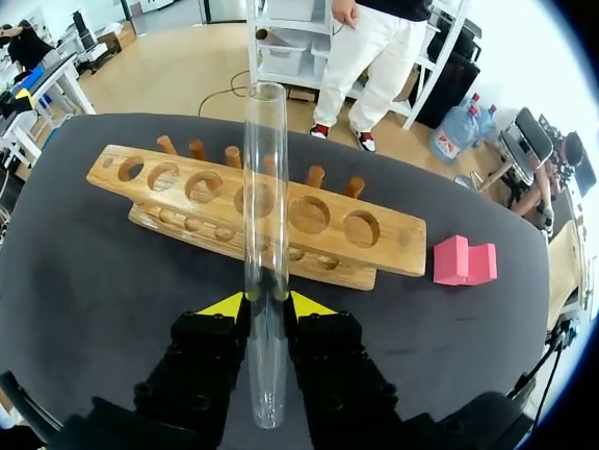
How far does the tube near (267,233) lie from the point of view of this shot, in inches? Approx. 3.9 inches.
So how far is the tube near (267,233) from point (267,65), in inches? Approx. 58.5 inches.
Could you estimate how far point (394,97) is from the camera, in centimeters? Approx. 91.0 centimeters.
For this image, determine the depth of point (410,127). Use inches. Approx. 55.1 inches.
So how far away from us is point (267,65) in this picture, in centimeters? Approx. 114.7 centimeters.
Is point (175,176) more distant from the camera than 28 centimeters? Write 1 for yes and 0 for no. 0
